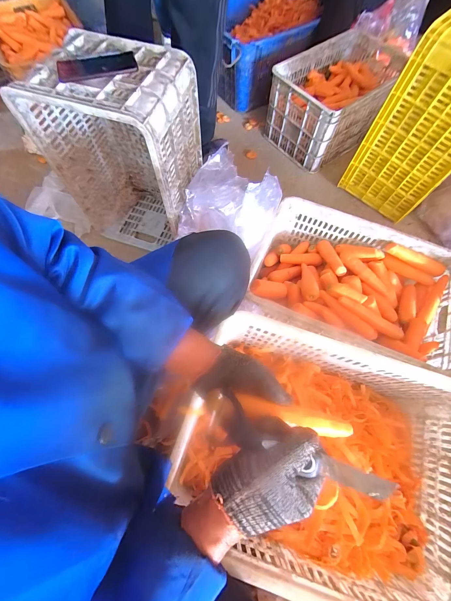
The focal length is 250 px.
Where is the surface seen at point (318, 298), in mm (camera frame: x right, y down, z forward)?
(258, -7, 702)

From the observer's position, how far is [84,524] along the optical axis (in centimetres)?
19.8

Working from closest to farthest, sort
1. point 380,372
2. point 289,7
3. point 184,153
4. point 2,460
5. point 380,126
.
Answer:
point 2,460
point 380,372
point 184,153
point 380,126
point 289,7

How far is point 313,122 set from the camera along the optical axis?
3.241ft

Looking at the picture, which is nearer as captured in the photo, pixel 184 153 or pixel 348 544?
pixel 348 544

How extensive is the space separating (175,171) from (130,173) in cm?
40.5

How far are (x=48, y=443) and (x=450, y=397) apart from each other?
76.4 centimetres

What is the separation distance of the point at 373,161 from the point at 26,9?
5.335ft

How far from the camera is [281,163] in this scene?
120.1cm

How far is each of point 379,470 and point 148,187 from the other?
1.19 m

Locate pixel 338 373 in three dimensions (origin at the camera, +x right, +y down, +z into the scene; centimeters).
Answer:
(31.8, 20.5, 71.4)

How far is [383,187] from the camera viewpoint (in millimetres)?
979

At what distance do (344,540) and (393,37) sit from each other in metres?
1.84

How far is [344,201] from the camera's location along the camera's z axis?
113.5 cm

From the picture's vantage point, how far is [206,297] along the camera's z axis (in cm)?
39.5

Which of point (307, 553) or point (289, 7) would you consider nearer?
point (307, 553)

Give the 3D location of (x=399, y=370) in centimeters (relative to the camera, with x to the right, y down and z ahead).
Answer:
(37.0, 14.8, 53.8)

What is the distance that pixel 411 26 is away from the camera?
3.491ft

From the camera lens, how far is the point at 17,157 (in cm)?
113.3

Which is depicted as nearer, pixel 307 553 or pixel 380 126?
pixel 307 553

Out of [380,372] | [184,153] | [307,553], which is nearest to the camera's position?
[307,553]

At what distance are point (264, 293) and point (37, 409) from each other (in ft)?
1.95

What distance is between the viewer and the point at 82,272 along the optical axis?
1.030 feet
